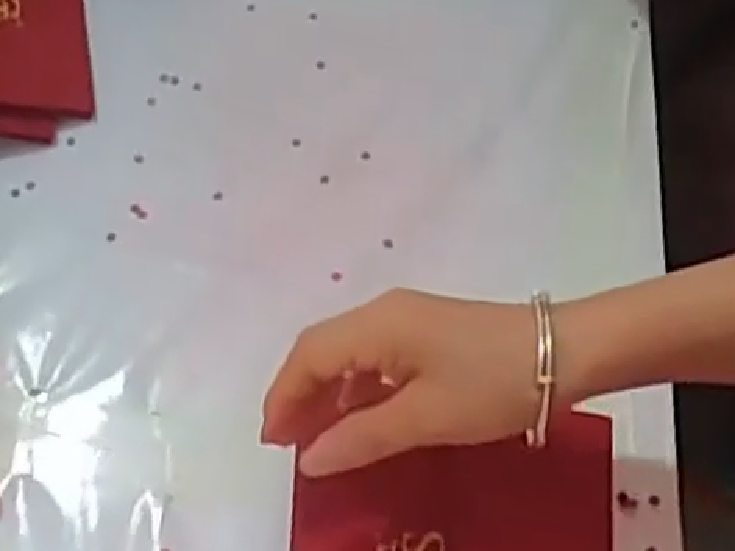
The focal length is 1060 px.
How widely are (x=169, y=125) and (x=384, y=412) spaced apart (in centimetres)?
25.3

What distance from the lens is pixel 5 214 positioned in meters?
0.55

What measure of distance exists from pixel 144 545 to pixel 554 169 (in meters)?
0.30

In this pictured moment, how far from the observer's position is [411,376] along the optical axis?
1.313 ft

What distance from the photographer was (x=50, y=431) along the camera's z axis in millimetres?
498

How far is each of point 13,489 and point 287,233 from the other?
0.608 ft

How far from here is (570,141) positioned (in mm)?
605

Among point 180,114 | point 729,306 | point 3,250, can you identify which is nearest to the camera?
point 729,306

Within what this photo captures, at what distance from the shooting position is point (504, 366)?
39.6 centimetres

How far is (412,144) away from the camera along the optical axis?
0.59 metres

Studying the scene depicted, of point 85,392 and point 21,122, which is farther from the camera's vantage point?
point 21,122

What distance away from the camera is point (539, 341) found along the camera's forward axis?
40.3 cm

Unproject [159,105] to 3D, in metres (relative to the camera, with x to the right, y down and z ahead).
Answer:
(-0.118, -0.097, 0.592)

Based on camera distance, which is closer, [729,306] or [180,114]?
[729,306]

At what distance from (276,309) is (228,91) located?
0.14 m

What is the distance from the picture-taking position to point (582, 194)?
589 millimetres

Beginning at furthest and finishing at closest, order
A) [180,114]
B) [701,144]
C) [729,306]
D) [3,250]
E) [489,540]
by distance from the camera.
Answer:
[701,144] > [180,114] > [3,250] > [489,540] > [729,306]

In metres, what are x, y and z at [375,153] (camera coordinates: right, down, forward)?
(0.004, -0.068, 0.586)

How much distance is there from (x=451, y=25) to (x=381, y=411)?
0.31 metres

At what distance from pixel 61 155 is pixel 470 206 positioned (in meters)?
0.23

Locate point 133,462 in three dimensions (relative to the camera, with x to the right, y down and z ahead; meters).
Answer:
(-0.109, 0.087, 0.491)

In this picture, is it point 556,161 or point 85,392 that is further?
point 556,161

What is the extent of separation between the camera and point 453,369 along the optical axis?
398 millimetres
